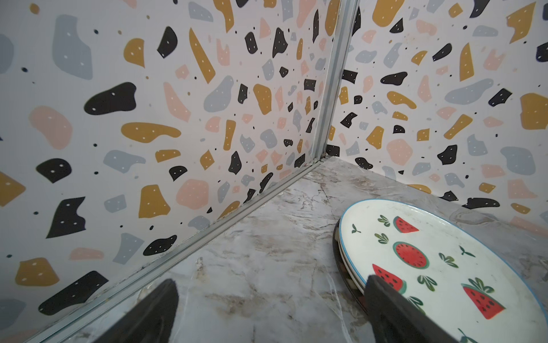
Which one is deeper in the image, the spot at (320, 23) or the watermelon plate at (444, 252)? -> spot at (320, 23)
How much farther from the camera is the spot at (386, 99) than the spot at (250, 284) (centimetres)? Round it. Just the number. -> 23
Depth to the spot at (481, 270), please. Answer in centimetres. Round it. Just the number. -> 24
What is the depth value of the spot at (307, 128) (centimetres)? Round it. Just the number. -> 53
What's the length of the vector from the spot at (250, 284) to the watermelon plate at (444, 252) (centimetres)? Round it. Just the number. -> 26
